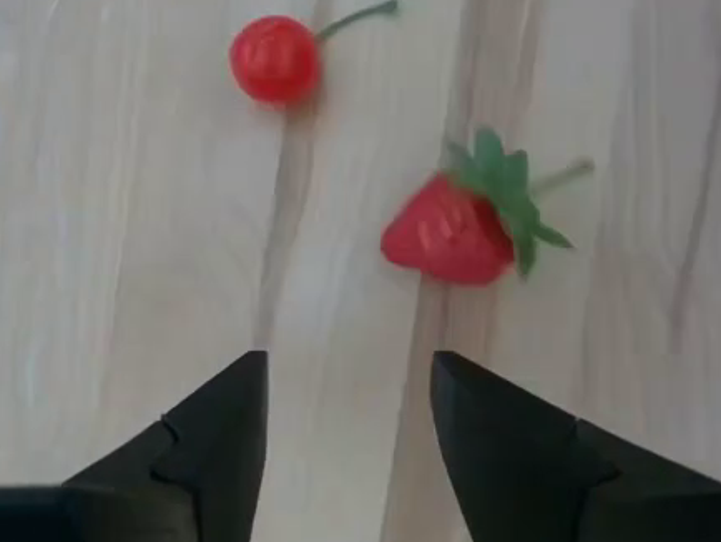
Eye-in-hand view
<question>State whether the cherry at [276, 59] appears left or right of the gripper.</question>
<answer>left</answer>
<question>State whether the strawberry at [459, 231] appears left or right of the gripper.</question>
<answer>right</answer>
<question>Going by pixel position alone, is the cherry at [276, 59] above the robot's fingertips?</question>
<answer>yes</answer>
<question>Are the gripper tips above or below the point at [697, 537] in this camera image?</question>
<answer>above</answer>
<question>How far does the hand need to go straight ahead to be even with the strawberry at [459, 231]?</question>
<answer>1.8 inches</answer>
